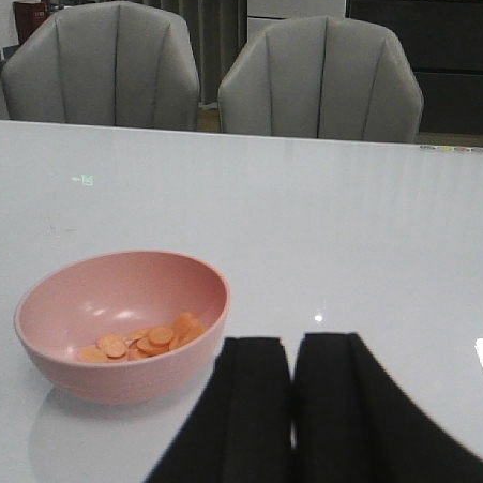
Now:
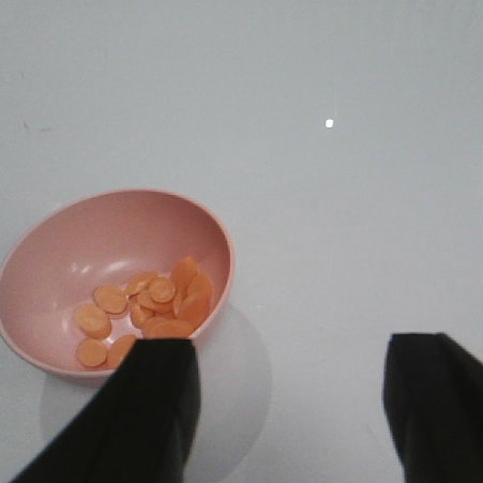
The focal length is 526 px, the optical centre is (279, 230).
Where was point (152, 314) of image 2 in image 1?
[149, 356]
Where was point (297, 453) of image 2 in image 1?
hidden
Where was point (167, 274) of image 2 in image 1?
[166, 325]
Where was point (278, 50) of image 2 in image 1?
[276, 191]
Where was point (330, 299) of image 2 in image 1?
hidden
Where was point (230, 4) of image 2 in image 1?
[237, 161]
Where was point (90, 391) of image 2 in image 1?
[81, 418]
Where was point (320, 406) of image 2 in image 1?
hidden
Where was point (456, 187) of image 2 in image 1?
[427, 288]
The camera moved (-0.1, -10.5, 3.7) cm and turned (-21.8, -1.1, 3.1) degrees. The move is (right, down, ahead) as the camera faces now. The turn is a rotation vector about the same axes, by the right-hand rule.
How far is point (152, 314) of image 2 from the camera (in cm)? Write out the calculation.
Same point in image 1: (149, 356)
Lens distortion: small
Corrected for the turn = (149, 356) rotated by (21.8, 1.1, -3.1) degrees = (164, 159)
Disparity in y = 159 − 314 = -155 px
Pixels from centre = 159 − 230 = -71 px
Depth = (focal length × move down − pixels from centre × move ahead) ÷ disparity = (526 × (-10.5) − (-71) × 3.7) ÷ (-155) = (-5523 − (-262.7)) ÷ (-155) = -5260.3 ÷ (-155) = 33.9 cm
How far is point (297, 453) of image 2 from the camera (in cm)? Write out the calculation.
Same point in image 1: hidden, so can't triangulate
Estimated depth ≈ 29.3 cm
